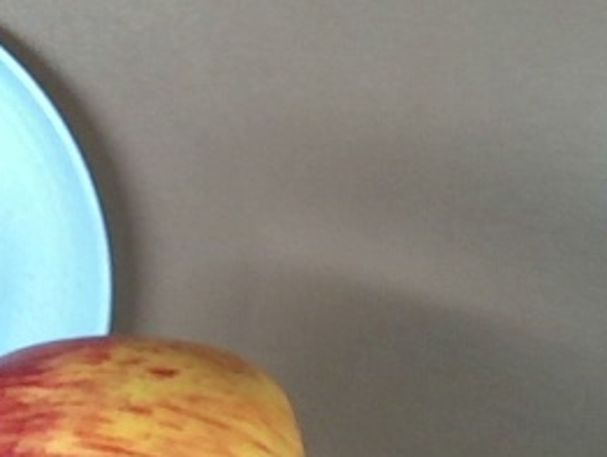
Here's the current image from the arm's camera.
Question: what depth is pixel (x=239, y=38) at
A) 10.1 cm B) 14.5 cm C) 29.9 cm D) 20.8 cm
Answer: C

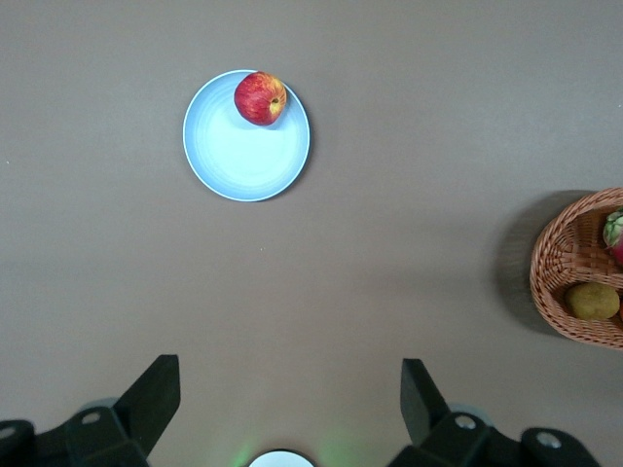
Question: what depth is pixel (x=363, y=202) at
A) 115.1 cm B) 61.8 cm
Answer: B

